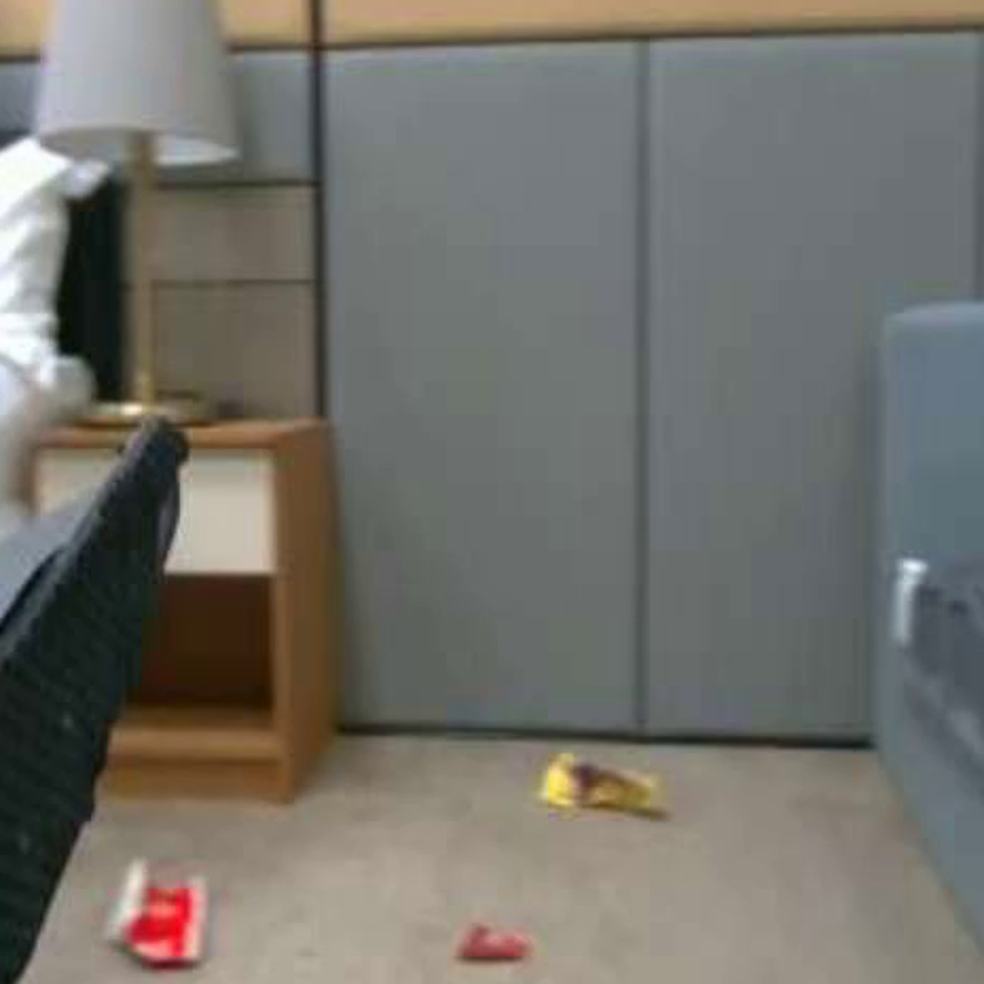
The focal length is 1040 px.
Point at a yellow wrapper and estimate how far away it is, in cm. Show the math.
Pixel: (572, 781)
Edge pixels: (543, 774), (662, 804)
Apparent span = √((662 - 543)² + (804 - 774)²) = 123 px
True span ≈ 18.0 cm
Distance from the camera = focal length × true span / apparent span = 1040 × 18.0 / 123 = 152.2 cm
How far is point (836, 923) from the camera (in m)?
1.164
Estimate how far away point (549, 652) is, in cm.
173.4
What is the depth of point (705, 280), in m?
1.647
